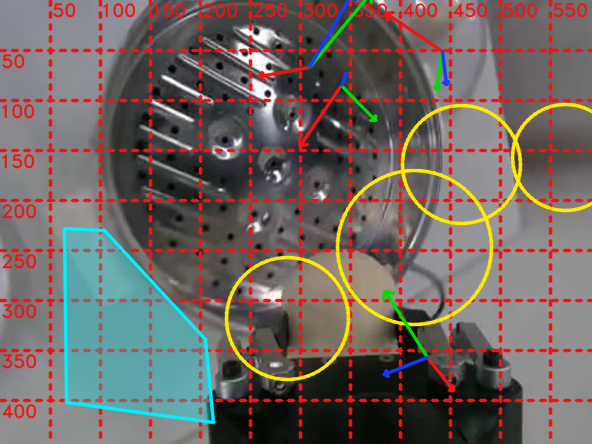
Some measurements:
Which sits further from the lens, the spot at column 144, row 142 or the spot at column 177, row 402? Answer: The spot at column 177, row 402
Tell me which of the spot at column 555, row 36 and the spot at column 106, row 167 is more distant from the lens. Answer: The spot at column 555, row 36
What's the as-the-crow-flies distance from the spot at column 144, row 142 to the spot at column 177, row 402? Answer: 367 mm
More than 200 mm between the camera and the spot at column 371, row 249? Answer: Yes
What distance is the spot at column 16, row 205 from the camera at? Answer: 438 mm
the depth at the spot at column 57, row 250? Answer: 460 mm
